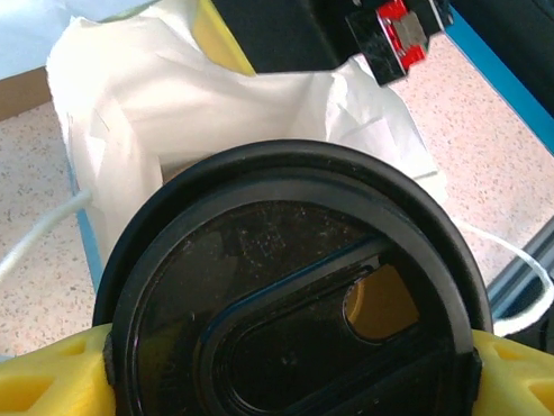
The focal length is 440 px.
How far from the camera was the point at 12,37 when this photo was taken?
0.408 meters

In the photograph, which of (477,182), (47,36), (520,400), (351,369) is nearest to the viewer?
(520,400)

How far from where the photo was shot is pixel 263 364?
0.086 metres

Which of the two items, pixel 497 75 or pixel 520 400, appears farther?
pixel 497 75

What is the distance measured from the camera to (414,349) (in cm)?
8.2

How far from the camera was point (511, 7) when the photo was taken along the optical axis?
23.03 inches

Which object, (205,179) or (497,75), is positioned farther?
(497,75)

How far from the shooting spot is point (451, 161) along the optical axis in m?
0.541

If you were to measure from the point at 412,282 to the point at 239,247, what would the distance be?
0.033 m

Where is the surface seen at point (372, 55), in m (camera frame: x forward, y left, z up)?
(0.124, -0.027, 0.044)

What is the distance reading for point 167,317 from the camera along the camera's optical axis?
0.084 m

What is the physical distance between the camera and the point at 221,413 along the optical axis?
0.265 feet

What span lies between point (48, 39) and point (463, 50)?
0.537 m

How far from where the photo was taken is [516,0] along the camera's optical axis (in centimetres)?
57.7

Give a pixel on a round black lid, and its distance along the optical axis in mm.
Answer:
[296, 308], 85 mm

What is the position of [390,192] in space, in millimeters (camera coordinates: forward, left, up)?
(89, -23, 3)

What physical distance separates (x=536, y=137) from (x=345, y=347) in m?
0.635

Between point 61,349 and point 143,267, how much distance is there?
0.022 m
